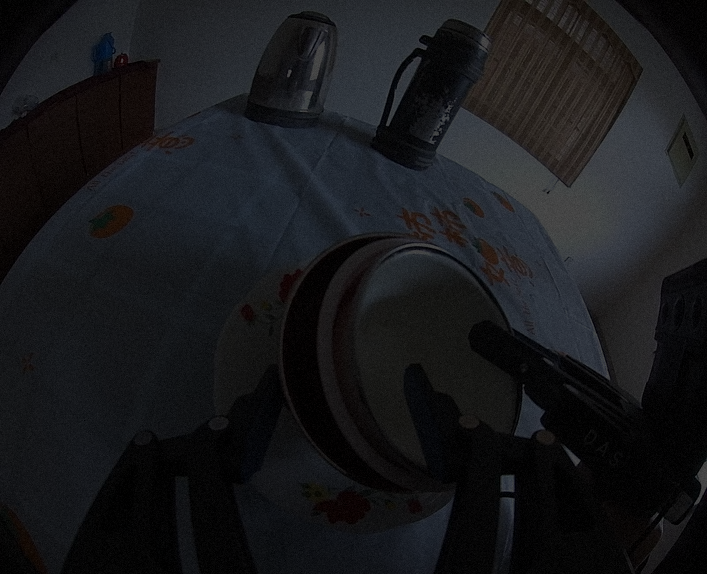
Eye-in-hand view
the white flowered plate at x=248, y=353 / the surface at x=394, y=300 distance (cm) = 8.4
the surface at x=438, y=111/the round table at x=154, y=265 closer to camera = round table at x=154, y=265
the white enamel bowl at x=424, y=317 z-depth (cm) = 15.3
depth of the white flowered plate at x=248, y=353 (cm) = 13.5
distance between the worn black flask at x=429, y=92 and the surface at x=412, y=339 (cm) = 44.8
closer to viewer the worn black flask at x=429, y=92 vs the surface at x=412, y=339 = surface at x=412, y=339
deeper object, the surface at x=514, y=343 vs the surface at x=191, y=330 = surface at x=191, y=330
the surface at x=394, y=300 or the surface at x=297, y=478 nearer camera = surface at x=297, y=478
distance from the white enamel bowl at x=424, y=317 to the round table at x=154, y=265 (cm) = 21.3
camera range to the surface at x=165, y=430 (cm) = 12.5
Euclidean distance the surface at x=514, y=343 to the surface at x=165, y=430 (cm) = 20.6
